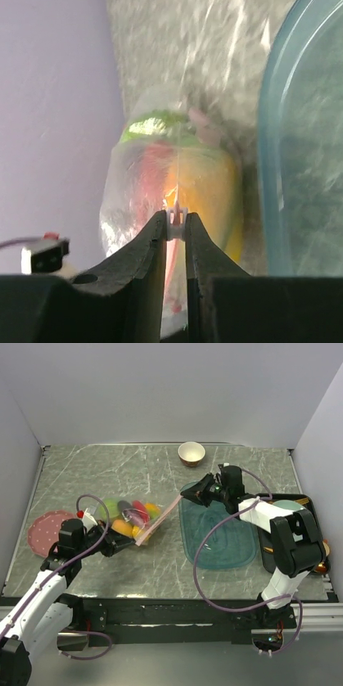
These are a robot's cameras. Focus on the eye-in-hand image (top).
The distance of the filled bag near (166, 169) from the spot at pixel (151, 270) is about 20.4 centimeters.
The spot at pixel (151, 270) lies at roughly 9.1 centimeters from the camera.
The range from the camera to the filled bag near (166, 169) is 29.3 centimeters.
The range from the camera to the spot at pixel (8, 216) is 71.4 centimeters.
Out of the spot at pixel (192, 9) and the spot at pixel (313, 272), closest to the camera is the spot at pixel (313, 272).
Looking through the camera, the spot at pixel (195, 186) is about 26.5 centimeters away.
